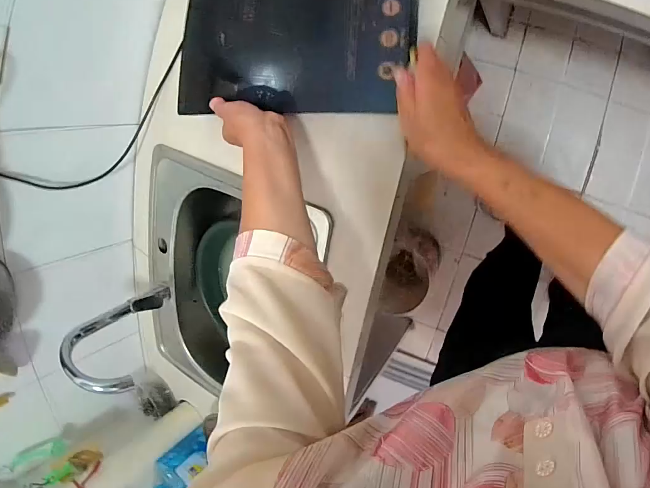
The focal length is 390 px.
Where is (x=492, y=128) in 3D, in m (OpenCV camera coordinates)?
(0.510, -0.352, 1.065)

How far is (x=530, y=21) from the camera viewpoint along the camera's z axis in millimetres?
896

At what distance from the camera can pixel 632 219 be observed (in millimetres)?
934

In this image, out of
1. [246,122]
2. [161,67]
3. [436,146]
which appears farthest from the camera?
[161,67]

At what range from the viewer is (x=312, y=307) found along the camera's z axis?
31.9cm

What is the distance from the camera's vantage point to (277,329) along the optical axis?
0.294 m

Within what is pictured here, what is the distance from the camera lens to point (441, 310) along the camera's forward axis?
1332mm

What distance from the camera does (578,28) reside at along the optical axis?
32.32 inches

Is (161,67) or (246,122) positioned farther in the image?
(161,67)

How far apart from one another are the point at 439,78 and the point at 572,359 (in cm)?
27.7

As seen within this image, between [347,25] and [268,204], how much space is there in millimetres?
209

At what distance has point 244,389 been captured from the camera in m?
0.249

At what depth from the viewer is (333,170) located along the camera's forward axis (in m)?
0.496

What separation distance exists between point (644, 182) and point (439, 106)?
3.381ft

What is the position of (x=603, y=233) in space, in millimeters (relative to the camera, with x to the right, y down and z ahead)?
(198, -1, 226)

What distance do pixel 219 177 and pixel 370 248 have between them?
268 mm

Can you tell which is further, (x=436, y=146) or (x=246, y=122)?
(x=246, y=122)

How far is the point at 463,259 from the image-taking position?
4.115 ft

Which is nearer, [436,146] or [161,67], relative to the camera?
[436,146]

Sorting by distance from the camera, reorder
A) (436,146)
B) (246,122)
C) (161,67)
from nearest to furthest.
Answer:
1. (436,146)
2. (246,122)
3. (161,67)

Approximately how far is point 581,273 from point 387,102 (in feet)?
0.836

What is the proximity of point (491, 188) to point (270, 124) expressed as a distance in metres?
0.249

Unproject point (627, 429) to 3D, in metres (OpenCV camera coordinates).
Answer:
(0.162, 0.120, 0.153)
